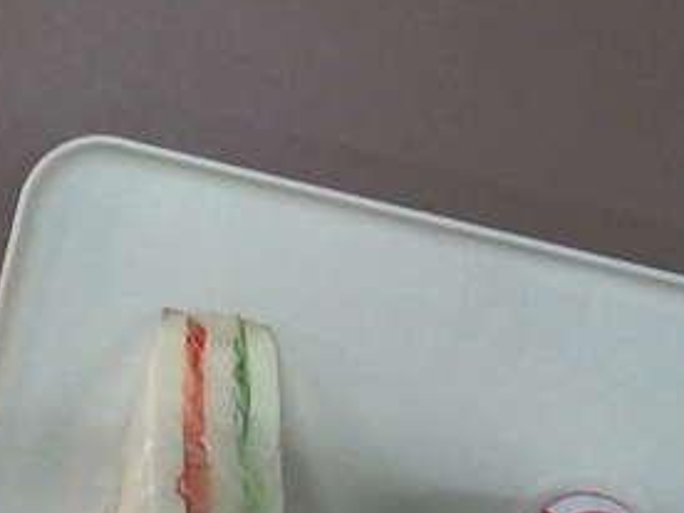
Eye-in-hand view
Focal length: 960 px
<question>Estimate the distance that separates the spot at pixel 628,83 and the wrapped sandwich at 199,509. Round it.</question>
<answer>24 centimeters</answer>
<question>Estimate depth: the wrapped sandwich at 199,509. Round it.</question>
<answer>32 centimeters</answer>
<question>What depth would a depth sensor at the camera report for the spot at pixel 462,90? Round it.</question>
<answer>41 centimeters</answer>
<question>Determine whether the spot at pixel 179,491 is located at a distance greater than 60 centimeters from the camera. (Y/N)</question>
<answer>N</answer>
